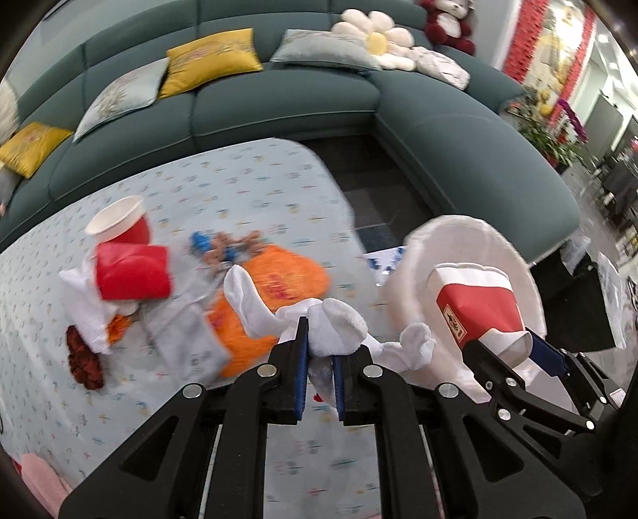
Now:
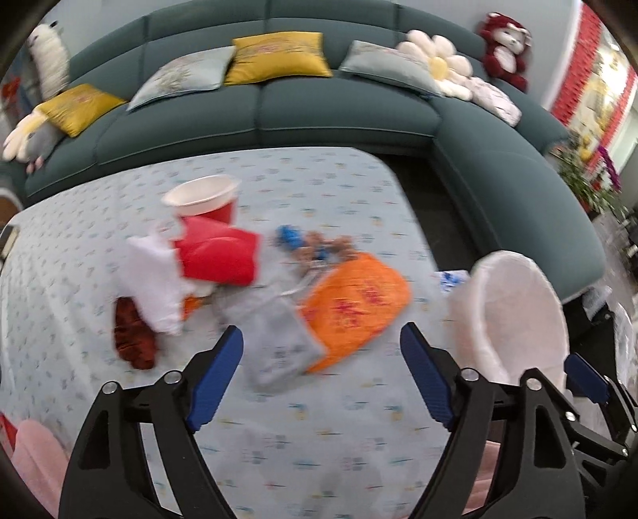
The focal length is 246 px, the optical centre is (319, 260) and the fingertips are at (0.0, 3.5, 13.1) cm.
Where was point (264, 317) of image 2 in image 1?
[178, 327]
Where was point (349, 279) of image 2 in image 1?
[252, 277]
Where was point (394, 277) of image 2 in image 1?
[307, 266]
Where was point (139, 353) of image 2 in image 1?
[87, 375]
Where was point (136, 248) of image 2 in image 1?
[64, 281]
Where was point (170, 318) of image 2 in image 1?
[99, 340]
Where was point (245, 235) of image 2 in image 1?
[155, 250]
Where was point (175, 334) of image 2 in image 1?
[106, 353]
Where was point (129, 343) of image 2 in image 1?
[79, 367]
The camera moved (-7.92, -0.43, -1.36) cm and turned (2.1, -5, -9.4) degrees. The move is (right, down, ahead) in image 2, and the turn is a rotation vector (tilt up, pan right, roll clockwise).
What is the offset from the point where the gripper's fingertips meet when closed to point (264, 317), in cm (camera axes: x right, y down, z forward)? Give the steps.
Match in image 1: (178, 327)
Lens distortion: too large to triangulate
Estimated depth ≈ 24.1 cm
Right of the camera ≈ -5.7 cm
Down from the camera ≈ 5.8 cm
From the fingertips = (right, down, depth) - fingertips = (-5.7, 5.8, 24.1) - (0.0, 3.5, 13.1) = (-5.7, 2.3, 11.0) cm
Would closing now pinch that exact spot? no
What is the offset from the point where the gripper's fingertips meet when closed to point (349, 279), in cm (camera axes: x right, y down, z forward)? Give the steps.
Match in image 1: (252, 277)
Lens distortion: small
With the camera's turn undone = (252, 277) rotated by (-2.1, 5, 9.4) degrees = (272, 276)
Disparity in x = 272 - 349 = -77 px
Pixels from centre = 272 - 319 = -47 px
Depth = (focal length * move right - pixels from centre * move ahead) / disparity = (246 * (-7.92) - (-47) * (-1.36)) / (-77) = (-1948.32 - 63.92) / (-77) = -2012.24 / (-77) = 26.1 cm
Right of the camera = (x - centre x) * depth / focal length = (349 - 319) * 26.1 / 246 = 3.2 cm
Down from the camera = (y - centre y) * depth / focal length = (279 - 260) * 26.1 / 246 = 2.0 cm
From the fingertips = (right, down, depth) - fingertips = (3.2, 2.0, 26.1) - (0.0, 3.5, 13.1) = (3.2, -1.5, 13.0) cm
Would closing now pinch that exact spot? no
